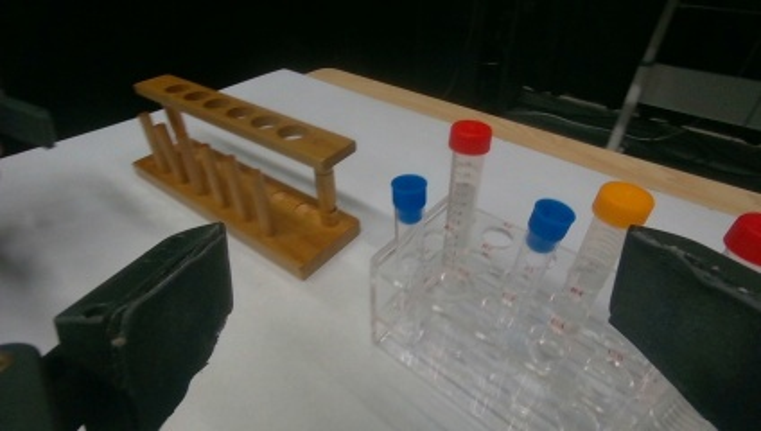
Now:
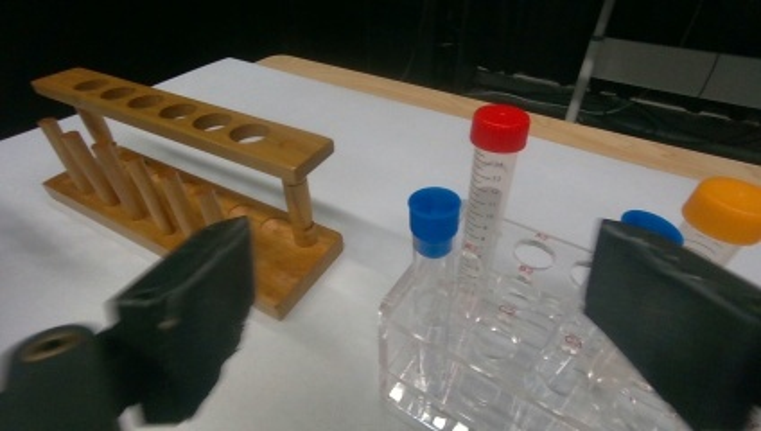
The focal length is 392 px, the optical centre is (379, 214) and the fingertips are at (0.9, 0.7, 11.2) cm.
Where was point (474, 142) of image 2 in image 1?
[451, 147]
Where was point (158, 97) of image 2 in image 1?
[226, 101]
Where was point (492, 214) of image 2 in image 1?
[465, 203]
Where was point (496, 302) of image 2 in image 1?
[460, 268]
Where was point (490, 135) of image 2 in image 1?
[460, 141]
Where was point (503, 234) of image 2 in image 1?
[477, 221]
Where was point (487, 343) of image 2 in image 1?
[446, 292]
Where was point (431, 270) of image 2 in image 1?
[410, 236]
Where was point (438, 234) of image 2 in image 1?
[412, 206]
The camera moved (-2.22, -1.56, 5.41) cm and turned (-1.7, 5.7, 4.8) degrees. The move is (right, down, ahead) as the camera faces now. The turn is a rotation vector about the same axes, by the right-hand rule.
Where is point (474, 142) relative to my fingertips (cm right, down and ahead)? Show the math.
Match in image 1: (451, 147)
Lens distortion: small
Corrected for the turn = (451, 147) rotated by (1.7, -5.7, -4.8) degrees = (405, 132)
Disparity in x = 405 − 474 = -69 px
Pixels from centre = 405 − 379 = 26 px
Depth = (focal length × move right − pixels from centre × move ahead) ÷ disparity = (392 × (-2.22) − 26 × 5.41) ÷ (-69) = (-870.24 − 140.66) ÷ (-69) = -1010.9 ÷ (-69) = 14.7 cm
Right of the camera = (x − centre x) × depth ÷ focal length = (474 − 379) × 14.7 ÷ 392 = 3.6 cm
Down from the camera = (y − centre y) × depth ÷ focal length = (142 − 214) × 14.7 ÷ 392 = -2.7 cm
Offset = (right, down, depth) − fingertips = (3.6, -2.7, 14.7) − (0.9, 0.7, 11.2) = (2.7, -3.4, 3.5) cm
Between the fingers? no
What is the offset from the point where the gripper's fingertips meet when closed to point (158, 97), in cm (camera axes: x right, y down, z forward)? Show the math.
Match in image 1: (226, 101)
Lens distortion: small
Corrected for the turn = (226, 101) rotated by (1.7, -5.7, -4.8) degrees = (167, 98)
Disparity in x = 167 − 158 = 9 px, too small to triangulate
Estimated depth ≈ 26.2 cm
Right of the camera ≈ -14.9 cm
Down from the camera ≈ -7.9 cm
Offset = (right, down, depth) − fingertips = (-14.9, -7.9, 26.2) − (0.9, 0.7, 11.2) = (-15.8, -8.6, 15.0) cm
Between the fingers? no
